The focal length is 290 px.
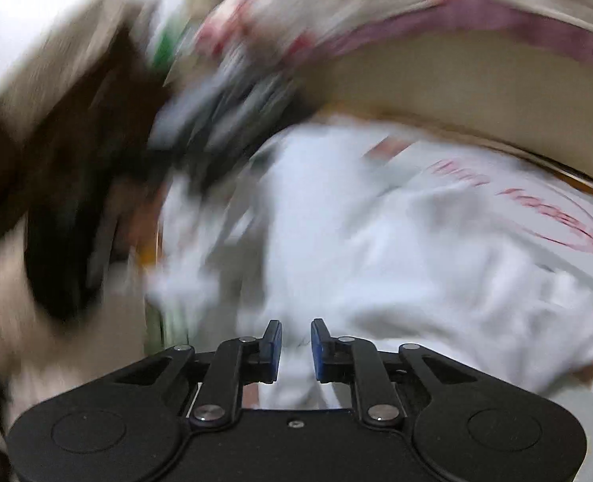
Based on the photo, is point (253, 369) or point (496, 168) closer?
point (253, 369)

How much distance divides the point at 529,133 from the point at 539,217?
129 mm

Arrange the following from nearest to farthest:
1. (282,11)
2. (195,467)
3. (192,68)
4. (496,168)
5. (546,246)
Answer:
(195,467), (546,246), (496,168), (282,11), (192,68)

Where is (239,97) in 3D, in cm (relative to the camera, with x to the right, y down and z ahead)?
(-12.2, -30.8, 56.9)

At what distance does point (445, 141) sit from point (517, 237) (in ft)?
0.71

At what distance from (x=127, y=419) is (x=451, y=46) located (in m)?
0.46

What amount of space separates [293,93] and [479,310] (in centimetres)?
62.2

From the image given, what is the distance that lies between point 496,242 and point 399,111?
1.156 feet

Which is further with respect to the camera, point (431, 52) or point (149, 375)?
point (431, 52)

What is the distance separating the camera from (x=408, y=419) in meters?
0.05

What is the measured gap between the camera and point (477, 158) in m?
0.33

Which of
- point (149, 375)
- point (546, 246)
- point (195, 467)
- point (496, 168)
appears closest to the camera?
point (195, 467)

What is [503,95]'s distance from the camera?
27.1 cm

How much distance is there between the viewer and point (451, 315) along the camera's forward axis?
0.21 meters

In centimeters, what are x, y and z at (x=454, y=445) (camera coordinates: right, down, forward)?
(3.0, 3.8, 4.0)

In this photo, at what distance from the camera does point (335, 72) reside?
0.57 meters

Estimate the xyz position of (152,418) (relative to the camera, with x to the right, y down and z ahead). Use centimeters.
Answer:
(-3.0, 3.7, 4.8)

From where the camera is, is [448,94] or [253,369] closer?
[253,369]

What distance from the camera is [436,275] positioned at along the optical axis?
247 mm

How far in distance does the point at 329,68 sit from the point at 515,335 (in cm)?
61.7

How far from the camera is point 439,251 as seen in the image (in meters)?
0.26

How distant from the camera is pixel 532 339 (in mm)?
159

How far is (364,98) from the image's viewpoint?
55.4 cm
